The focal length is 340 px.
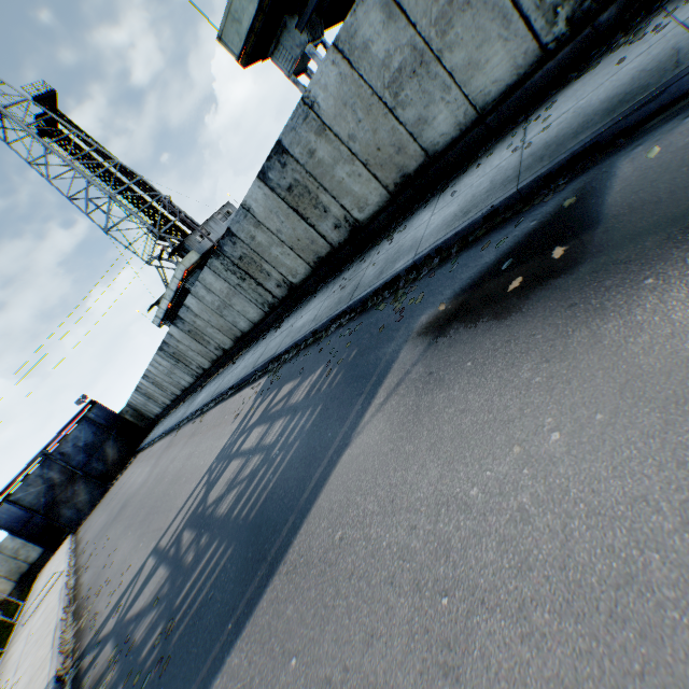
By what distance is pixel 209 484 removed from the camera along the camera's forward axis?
7.38 m

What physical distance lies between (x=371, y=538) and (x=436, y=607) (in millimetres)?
820

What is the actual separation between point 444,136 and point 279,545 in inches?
304

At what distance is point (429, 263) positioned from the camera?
573 cm

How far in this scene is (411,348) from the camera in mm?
4363

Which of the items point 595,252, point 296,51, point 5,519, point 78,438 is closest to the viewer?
point 595,252

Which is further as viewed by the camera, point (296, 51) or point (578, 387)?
point (296, 51)

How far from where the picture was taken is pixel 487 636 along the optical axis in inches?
69.7

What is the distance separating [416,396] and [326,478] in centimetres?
141

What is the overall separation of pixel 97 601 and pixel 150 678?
6068 mm

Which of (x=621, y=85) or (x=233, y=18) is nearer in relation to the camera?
(x=621, y=85)

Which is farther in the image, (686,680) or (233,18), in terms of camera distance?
(233,18)

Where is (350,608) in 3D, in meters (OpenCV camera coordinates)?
(0.04, 1.94, 2.53)

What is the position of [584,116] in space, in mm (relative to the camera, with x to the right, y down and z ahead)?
(3026, -2876, 4352)

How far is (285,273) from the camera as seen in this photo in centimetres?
1173

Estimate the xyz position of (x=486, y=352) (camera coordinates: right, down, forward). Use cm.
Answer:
(132, 8, 321)

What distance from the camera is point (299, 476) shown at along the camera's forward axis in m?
4.47

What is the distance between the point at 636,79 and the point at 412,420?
15.2 ft

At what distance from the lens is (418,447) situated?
10.1 ft

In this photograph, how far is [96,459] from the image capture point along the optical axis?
31422 mm

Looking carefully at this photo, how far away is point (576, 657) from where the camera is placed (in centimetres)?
147

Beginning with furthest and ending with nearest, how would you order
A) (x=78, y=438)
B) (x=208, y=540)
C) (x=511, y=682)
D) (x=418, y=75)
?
(x=78, y=438), (x=418, y=75), (x=208, y=540), (x=511, y=682)

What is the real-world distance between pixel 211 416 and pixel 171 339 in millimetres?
7936
